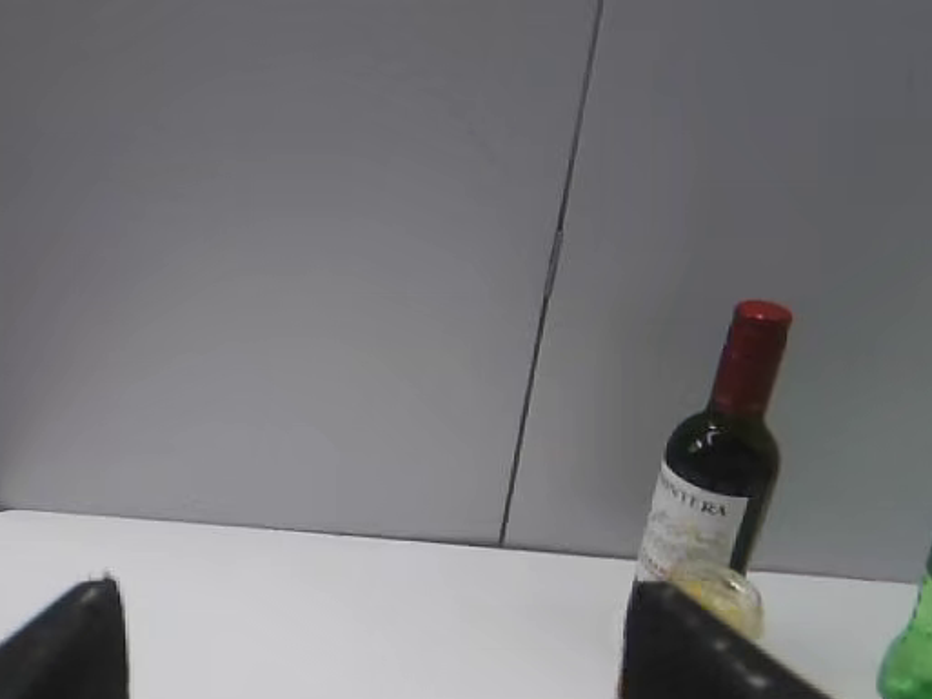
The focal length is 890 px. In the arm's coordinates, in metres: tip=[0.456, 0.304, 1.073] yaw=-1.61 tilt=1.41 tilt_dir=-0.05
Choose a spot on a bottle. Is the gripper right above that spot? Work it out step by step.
Bottle: pixel (722, 458)
Where the gripper would land: below the picture
Gap right in the picture ≈ 0.139 m
Gap up in the picture ≈ 0.197 m
Picture right, in the arm's axes = (cos(yaw), sin(yaw)) = (cos(-1.61), sin(-1.61)) = (-0.039, -0.999)
Picture up, in the arm's axes = (-sin(yaw), cos(yaw)) = (0.999, -0.039)
Move = gap right × picture right + gap up × picture up = 0.139 × (-0.039, -0.999) + 0.197 × (0.999, -0.039) = (0.191, -0.147) m
Goal = tip + move = (0.456, 0.304) + (0.191, -0.147) = (0.647, 0.157) m
Distance to move = √(0.191² + (-0.147)²) = 0.241 m
Lined up (within 0.02 m)? 0.241 ≥ 0.02, so no
